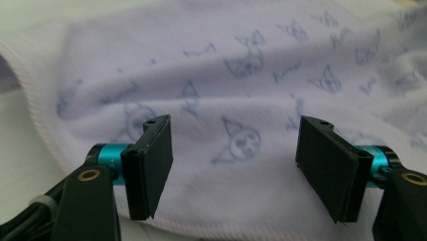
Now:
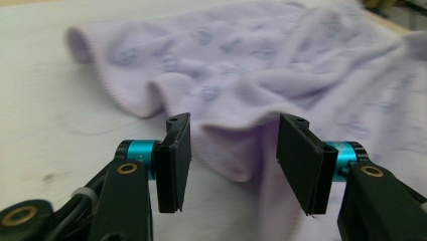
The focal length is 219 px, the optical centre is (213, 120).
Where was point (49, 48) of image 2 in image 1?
out of view
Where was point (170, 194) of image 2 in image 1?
on the gripper
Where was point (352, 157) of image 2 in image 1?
on the gripper
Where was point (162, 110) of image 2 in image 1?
hidden
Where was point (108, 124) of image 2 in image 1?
hidden
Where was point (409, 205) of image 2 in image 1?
on the gripper
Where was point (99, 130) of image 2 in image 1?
hidden
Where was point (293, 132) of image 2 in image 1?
on the gripper
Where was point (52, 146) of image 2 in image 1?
out of view
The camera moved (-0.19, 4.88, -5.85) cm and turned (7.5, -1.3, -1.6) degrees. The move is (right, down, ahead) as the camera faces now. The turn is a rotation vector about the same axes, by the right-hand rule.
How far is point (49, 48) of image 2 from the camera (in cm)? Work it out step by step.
In image 1: out of view, so can't triangulate
Depth ≈ 20.9 cm
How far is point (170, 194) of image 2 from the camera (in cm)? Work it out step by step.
In image 1: it moves with the camera, so can't triangulate
Depth ≈ 7.5 cm
